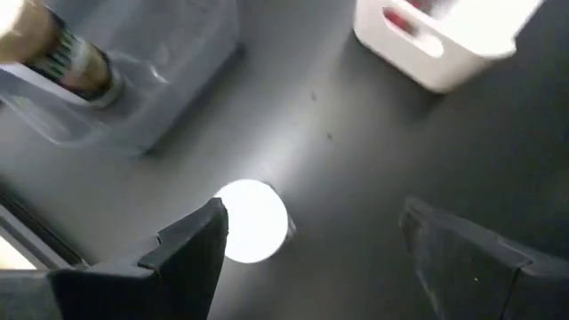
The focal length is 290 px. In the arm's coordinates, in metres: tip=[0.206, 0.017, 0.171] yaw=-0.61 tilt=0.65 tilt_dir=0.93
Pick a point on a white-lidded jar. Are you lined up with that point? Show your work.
White-lidded jar: pixel (252, 220)
Spot straight below the gripper: (296, 235)
Offset right in the picture: about -0.029 m
Offset up in the picture: about 0.002 m
Picture right, in the arm's axes = (cos(yaw), sin(yaw)) = (cos(-0.61), sin(-0.61)) = (0.820, -0.573)
Picture up, in the arm's axes = (-sin(yaw), cos(yaw)) = (0.573, 0.820)
Move = offset right * picture right + offset up * picture up = -0.029 * (0.820, -0.573) + 0.002 * (0.573, 0.820) = (-0.023, 0.018) m
Goal = tip + move = (0.206, 0.017) + (-0.023, 0.018) = (0.183, 0.035) m
Distance to move = sqrt((-0.023)^2 + 0.018^2) = 0.029 m
Lined up (within 0.02 m)? 0.029 >= 0.02, so no
